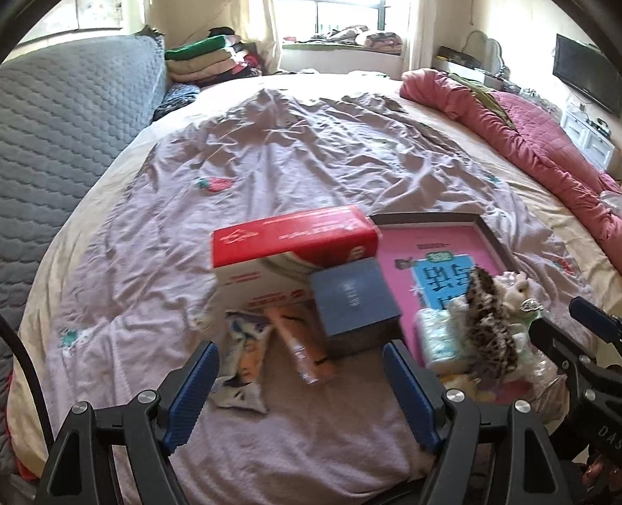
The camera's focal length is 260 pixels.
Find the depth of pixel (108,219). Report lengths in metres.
0.411
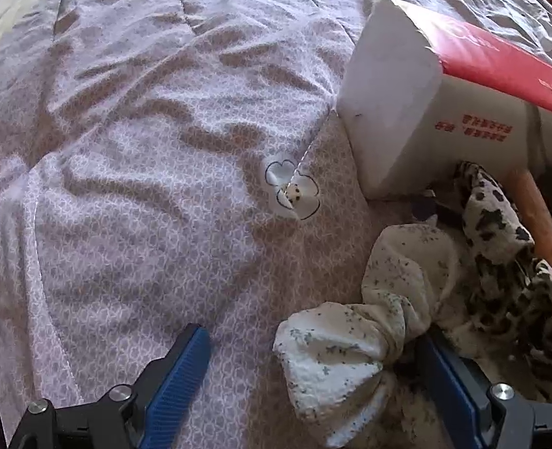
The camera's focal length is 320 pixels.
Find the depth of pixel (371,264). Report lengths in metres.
0.113
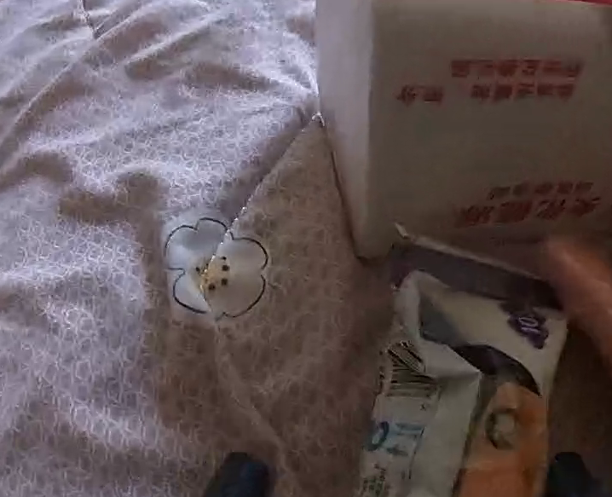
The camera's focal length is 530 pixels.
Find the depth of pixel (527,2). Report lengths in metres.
0.085
